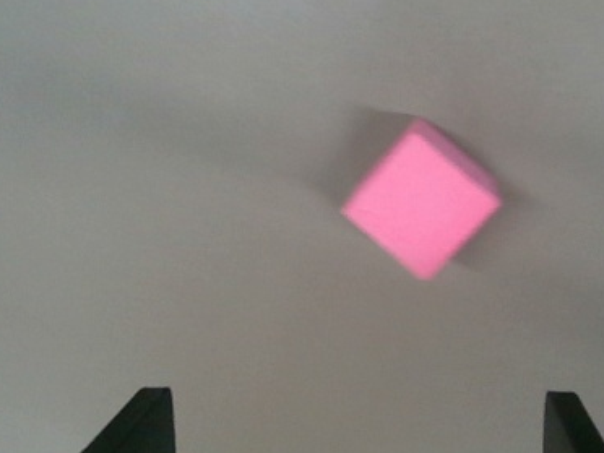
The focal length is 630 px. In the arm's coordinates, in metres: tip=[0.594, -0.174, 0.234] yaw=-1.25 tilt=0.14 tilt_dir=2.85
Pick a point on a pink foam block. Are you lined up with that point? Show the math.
Pink foam block: at (427, 197)
Going straight down, the gripper lands at: (406, 235)
Error right in the image ≈ 0.011 m
Error up in the image ≈ 0.022 m
Image right, in the arm's axes = (cos(yaw), sin(yaw)) = (cos(-1.25), sin(-1.25)) = (0.315, -0.949)
Image up, in the arm's axes = (-sin(yaw), cos(yaw)) = (0.949, 0.315)
Move = error right × image right + error up × image up = 0.011 × (0.315, -0.949) + 0.022 × (0.949, 0.315) = (0.024, -0.004) m
Goal = tip + move = (0.594, -0.174) + (0.024, -0.004) = (0.618, -0.178) m
Length of the move = √(0.024² + (-0.004)²) = 0.024 m
Lined up (within 0.02 m)? 0.024 ≥ 0.02, so no
